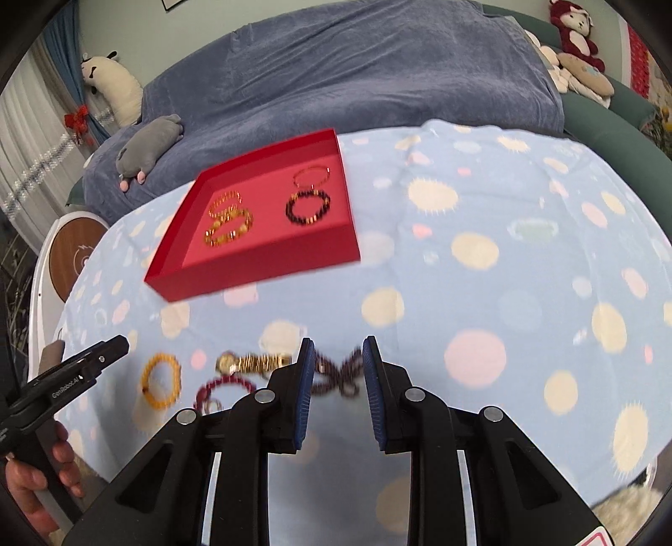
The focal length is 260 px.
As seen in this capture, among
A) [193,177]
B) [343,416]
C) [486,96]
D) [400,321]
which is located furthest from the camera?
[193,177]

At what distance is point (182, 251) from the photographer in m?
0.312

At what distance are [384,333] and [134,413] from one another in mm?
276

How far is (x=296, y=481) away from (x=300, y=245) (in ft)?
0.612

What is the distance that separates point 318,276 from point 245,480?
8.05 inches

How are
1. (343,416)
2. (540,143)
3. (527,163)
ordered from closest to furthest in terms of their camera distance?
(343,416) → (527,163) → (540,143)

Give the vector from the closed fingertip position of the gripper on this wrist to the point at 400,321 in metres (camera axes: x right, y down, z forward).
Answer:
(0.047, -0.007, 0.068)

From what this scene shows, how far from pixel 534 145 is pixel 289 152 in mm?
429

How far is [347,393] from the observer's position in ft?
0.569

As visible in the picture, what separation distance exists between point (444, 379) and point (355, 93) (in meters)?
0.944

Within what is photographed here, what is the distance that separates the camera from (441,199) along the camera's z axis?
26.9 cm

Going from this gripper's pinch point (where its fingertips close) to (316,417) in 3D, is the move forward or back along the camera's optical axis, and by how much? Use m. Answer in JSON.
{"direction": "forward", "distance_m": 0.039}

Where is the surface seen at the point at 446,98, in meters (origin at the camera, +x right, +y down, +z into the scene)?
(0.373, -0.631, 0.671)

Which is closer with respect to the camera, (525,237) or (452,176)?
(525,237)

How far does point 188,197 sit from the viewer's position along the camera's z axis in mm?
340

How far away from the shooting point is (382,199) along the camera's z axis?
0.290 meters

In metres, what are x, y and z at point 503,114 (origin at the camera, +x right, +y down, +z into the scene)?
(0.607, -0.615, 0.656)

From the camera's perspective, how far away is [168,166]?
850mm

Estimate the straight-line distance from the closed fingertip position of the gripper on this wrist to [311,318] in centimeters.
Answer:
9.1

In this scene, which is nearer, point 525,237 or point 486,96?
point 525,237

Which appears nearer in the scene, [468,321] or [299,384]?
[299,384]

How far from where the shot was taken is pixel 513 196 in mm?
250

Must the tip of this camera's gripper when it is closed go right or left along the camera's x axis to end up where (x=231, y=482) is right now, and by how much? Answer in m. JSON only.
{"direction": "left", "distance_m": 0.026}

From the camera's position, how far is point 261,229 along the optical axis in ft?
1.011

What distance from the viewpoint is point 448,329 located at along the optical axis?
183 mm

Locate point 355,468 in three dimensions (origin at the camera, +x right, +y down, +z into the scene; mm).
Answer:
(12, 123, 140)

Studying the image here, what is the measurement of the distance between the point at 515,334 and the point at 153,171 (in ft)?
4.294
